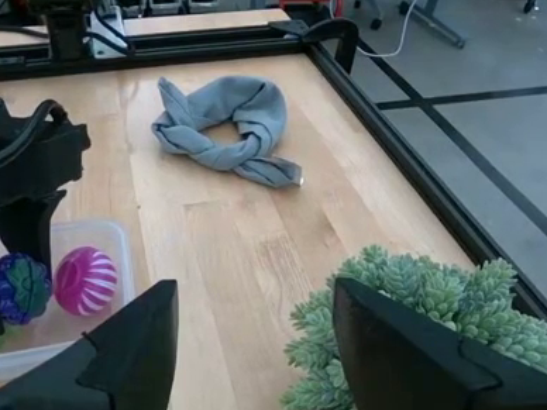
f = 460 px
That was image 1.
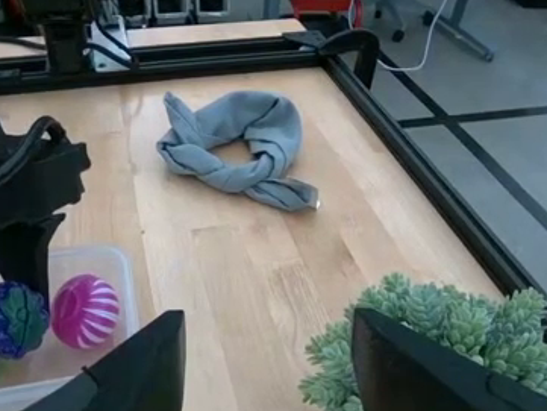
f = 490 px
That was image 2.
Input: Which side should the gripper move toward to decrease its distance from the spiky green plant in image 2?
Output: right
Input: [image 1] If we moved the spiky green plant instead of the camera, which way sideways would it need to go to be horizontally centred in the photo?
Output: left
